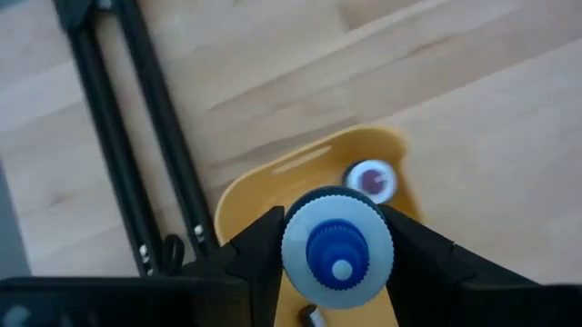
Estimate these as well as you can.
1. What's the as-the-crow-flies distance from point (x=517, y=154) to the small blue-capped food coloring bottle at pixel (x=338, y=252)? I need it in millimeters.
282 millimeters
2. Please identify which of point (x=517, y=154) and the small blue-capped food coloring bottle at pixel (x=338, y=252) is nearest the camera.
the small blue-capped food coloring bottle at pixel (x=338, y=252)
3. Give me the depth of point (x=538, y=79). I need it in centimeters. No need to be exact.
28 centimeters
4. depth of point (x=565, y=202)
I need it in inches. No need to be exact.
10 inches
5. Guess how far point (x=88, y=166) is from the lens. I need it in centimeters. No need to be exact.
29 centimeters
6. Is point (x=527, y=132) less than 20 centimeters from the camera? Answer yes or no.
no
